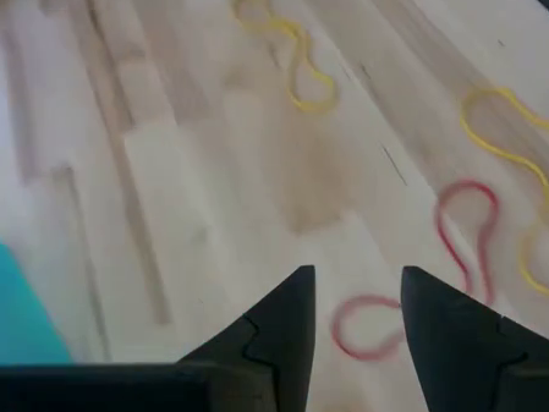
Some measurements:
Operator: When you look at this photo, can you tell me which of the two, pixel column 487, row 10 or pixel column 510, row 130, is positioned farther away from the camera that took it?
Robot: Pixel column 487, row 10.
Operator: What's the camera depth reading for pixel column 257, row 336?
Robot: 6.7 cm.
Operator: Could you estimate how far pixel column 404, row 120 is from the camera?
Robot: 25.5 cm.
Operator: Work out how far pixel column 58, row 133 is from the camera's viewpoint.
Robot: 34.1 cm.
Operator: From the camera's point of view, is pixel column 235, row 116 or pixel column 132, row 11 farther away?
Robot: Pixel column 132, row 11.
